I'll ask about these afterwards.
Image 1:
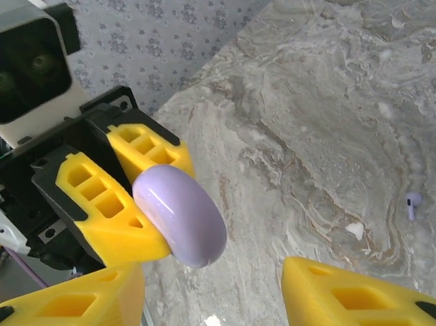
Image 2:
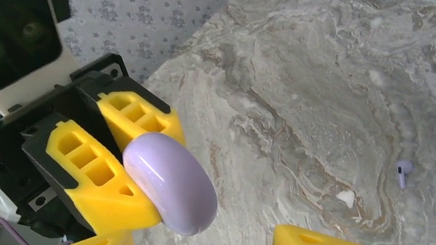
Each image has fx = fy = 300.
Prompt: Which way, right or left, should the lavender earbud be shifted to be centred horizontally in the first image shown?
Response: left

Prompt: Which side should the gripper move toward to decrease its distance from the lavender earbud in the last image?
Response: right

